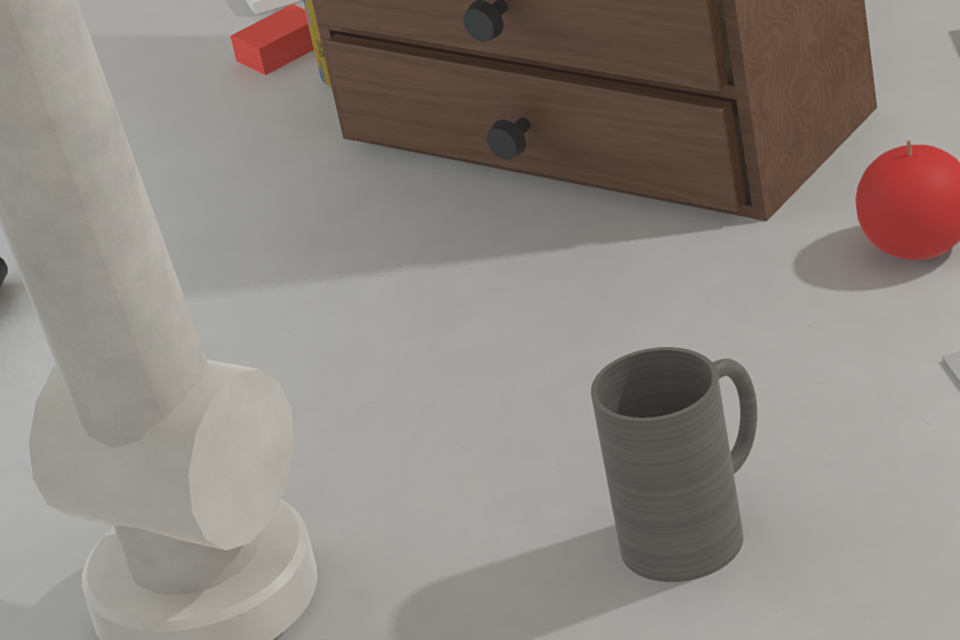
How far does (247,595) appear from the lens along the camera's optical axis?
173.1cm

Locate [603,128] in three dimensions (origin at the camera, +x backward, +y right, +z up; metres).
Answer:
(-2.054, 0.082, 0.127)

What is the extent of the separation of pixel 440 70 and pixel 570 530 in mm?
442

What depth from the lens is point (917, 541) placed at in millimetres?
1725

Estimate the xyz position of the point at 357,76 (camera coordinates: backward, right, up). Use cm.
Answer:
(-216.3, -8.5, 16.9)

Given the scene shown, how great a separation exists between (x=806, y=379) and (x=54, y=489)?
0.462 m

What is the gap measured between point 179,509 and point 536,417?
294mm

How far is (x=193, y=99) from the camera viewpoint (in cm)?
231.5

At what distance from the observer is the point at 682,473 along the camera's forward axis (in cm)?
169.2

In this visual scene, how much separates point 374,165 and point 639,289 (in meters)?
0.277

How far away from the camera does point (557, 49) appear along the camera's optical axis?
2039 mm

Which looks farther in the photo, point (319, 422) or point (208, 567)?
point (319, 422)

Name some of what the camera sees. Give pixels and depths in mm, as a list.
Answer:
- mug (673,459): 1686 mm

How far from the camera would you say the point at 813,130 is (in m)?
2.061

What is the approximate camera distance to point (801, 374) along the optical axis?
188.0 cm

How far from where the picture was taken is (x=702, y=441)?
1.689m

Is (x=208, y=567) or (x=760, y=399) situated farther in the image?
(x=760, y=399)

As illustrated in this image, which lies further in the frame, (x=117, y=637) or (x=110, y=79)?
(x=110, y=79)
